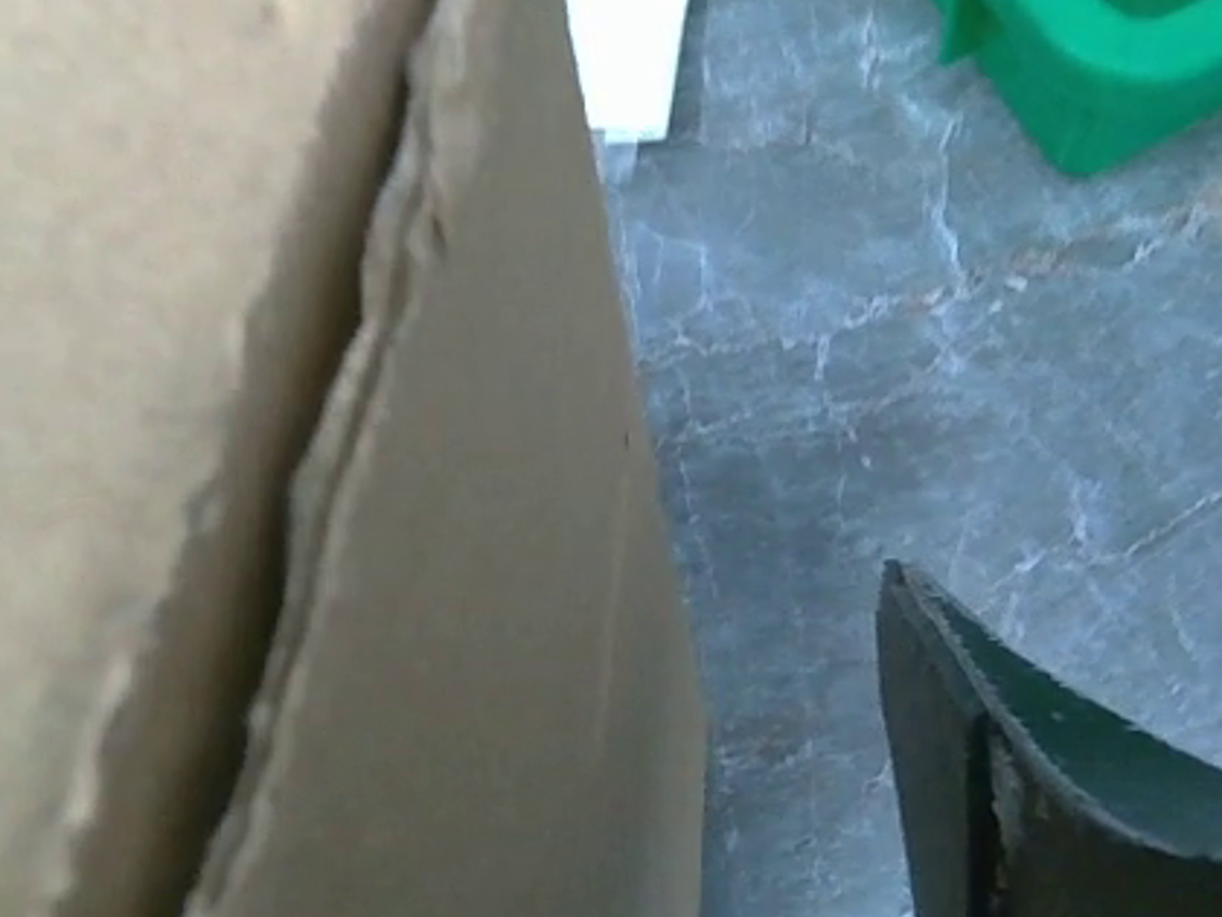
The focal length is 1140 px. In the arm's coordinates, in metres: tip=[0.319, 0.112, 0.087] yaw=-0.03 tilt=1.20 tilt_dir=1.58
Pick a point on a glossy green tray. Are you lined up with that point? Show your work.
Glossy green tray: at (1092, 27)
Going straight down, the gripper lands at: (761, 669)
Error right in the image ≈ 0.060 m
Error up in the image ≈ 0.096 m
Image right, in the arm's axes = (cos(yaw), sin(yaw)) = (cos(-0.03), sin(-0.03)) = (1.000, -0.030)
Image up, in the arm's axes = (-sin(yaw), cos(yaw)) = (0.030, 1.000)
Move = error right × image right + error up × image up = 0.060 × (1.000, -0.030) + 0.096 × (0.030, 1.000) = (0.063, 0.094) m
Goal = tip + move = (0.319, 0.112) + (0.063, 0.094) = (0.382, 0.206) m
Length of the move = √(0.063² + 0.094²) = 0.113 m
Lined up (within 0.02 m)? 0.113 ≥ 0.02, so no
